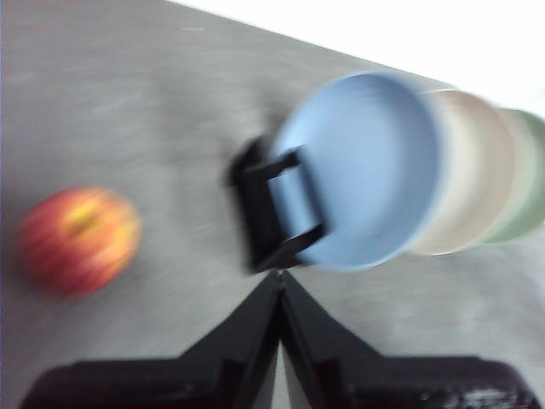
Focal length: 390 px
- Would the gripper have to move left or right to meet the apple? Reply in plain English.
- The apple is positioned to the gripper's left.
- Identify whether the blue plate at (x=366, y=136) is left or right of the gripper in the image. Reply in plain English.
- To center on the blue plate, the arm must translate right.
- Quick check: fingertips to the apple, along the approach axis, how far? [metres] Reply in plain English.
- The along-axis distance from the fingertips to the apple works out to 0.142 metres.
